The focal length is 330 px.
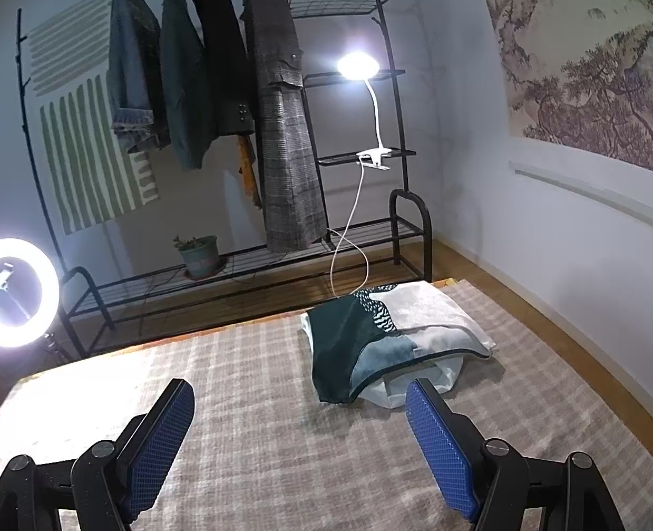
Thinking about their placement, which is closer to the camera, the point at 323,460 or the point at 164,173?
the point at 323,460

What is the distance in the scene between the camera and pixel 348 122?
137.6 centimetres

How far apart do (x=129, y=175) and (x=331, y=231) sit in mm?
730

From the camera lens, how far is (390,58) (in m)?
0.95

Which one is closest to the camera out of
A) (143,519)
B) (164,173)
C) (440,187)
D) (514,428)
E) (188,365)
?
(143,519)

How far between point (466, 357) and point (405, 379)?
12.3cm

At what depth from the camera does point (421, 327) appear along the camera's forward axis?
462 mm

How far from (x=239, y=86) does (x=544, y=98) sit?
0.88m

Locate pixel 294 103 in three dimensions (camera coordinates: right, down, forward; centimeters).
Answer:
(-8.1, -45.7, 83.0)

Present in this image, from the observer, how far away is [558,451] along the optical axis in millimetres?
269

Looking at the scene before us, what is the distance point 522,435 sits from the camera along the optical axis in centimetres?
30.7

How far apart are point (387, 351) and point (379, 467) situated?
0.517 ft

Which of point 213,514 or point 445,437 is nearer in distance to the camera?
point 445,437

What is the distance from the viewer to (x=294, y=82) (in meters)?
0.75

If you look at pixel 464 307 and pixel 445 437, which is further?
pixel 464 307

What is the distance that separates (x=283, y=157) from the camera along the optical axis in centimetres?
82.0

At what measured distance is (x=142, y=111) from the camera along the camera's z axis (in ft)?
2.19

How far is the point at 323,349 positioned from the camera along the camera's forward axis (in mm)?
430

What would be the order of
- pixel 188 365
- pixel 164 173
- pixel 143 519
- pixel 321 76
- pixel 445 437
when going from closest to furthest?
1. pixel 445 437
2. pixel 143 519
3. pixel 188 365
4. pixel 321 76
5. pixel 164 173

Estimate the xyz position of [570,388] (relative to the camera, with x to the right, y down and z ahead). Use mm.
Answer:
(359, 163, 345)

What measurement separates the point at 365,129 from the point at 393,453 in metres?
1.37

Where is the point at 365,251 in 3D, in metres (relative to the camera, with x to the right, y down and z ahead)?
(0.195, -0.072, 1.615)

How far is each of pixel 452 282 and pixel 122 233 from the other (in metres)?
1.40
